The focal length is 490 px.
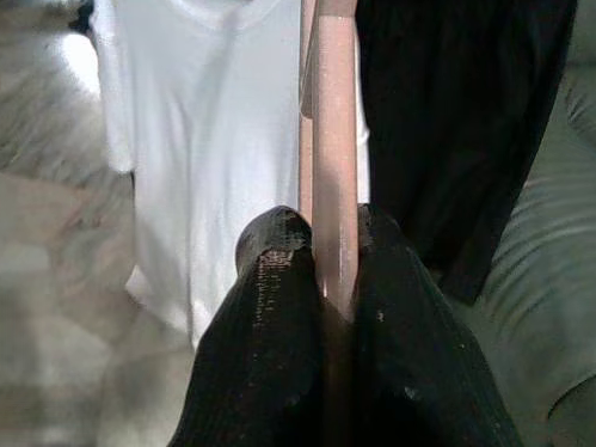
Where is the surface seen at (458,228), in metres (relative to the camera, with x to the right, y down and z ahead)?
(0.212, 0.007, 0.650)

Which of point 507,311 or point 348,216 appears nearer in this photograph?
point 348,216

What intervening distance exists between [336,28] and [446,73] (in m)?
0.520

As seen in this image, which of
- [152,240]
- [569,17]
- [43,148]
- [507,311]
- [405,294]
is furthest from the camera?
[43,148]

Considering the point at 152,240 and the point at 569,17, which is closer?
the point at 569,17

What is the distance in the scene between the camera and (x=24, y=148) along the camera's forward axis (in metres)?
1.326

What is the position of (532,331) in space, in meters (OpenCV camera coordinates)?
(0.263, 0.121, 0.558)

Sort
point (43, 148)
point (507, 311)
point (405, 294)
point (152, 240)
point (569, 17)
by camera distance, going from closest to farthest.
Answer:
point (405, 294) < point (569, 17) < point (507, 311) < point (152, 240) < point (43, 148)

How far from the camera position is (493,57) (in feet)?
1.694

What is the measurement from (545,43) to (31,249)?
3.516ft

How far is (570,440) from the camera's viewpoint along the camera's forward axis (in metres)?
0.524

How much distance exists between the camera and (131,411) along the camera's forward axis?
0.854 m

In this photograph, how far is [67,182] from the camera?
1.235 m

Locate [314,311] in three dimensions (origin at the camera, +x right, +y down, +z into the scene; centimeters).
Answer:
(0.2, 1.2, 6.6)

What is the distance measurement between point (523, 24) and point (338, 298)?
20.27 inches

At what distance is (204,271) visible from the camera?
744mm

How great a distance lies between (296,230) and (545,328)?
1.787 feet

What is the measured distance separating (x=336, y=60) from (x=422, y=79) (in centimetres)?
53.2

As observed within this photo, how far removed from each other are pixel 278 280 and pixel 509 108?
0.539m

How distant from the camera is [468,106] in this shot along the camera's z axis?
56.0cm

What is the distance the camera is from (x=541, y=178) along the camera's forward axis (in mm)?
622

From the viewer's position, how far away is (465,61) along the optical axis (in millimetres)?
539

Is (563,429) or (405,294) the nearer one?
(405,294)
